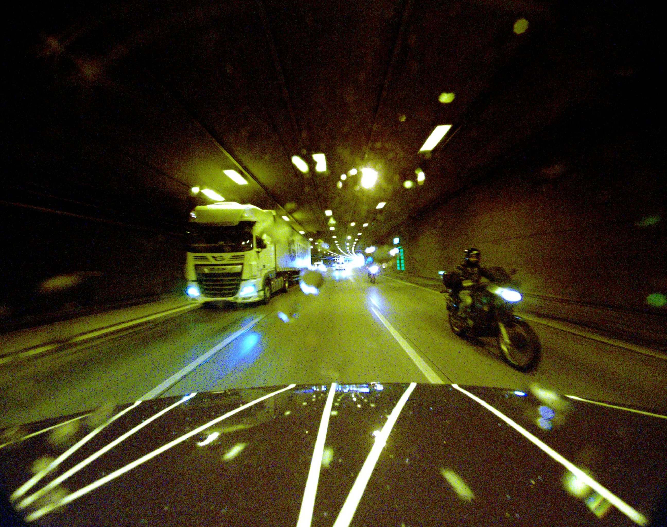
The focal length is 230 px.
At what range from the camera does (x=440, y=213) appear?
14005mm

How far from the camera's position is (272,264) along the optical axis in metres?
10.2

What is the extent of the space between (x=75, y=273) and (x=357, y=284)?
47.1 feet

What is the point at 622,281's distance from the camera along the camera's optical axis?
5.23m

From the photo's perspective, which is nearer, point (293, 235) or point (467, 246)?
point (467, 246)

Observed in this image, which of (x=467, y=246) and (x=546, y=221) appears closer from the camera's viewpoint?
(x=546, y=221)

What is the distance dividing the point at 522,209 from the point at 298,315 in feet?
27.0

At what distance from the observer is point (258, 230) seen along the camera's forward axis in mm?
8581

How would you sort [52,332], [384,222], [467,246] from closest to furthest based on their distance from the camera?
[52,332]
[467,246]
[384,222]

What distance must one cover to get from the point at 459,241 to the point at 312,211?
8712 mm

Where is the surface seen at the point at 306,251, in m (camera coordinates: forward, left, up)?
(20.70, 2.51, 1.30)

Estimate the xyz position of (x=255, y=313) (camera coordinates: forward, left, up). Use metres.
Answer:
(8.17, 2.78, -1.66)

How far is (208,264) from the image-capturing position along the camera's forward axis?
801 cm

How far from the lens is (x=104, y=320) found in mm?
7907

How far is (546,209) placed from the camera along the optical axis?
7.00 meters

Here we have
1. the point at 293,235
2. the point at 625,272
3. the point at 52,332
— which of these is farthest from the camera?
the point at 293,235

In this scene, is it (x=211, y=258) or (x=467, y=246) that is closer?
(x=211, y=258)

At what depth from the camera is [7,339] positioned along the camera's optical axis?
19.6 ft

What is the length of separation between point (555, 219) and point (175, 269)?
693 inches

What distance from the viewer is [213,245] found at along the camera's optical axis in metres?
9.25

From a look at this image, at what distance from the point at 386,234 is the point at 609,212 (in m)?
24.8

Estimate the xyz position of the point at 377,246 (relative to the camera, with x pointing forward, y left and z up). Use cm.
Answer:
(3955, -721, 335)

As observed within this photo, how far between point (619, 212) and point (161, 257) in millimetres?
17780
